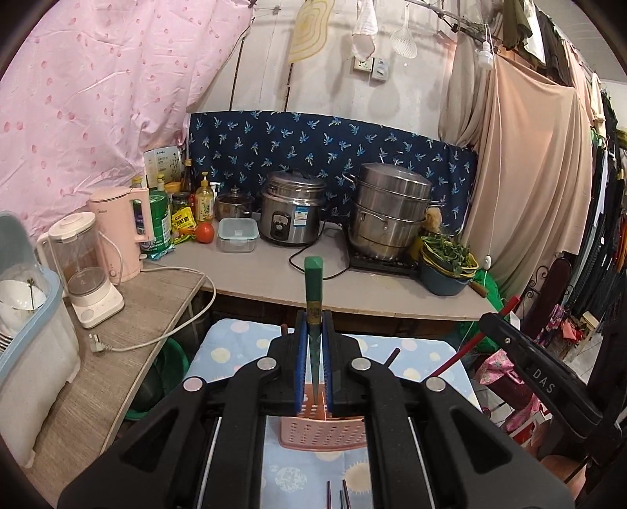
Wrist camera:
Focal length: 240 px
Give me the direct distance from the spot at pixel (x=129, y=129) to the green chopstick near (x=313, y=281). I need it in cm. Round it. About 93 centimeters apart.
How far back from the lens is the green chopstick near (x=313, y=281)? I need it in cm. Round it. Approximately 10 centimeters.
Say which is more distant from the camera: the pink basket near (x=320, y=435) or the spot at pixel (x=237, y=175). The spot at pixel (x=237, y=175), it's more distant.
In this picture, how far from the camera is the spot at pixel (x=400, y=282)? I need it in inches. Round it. Maybe 33 inches.
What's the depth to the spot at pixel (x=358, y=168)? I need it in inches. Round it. 41 inches, roughly.
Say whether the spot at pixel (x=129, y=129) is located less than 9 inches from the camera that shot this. no
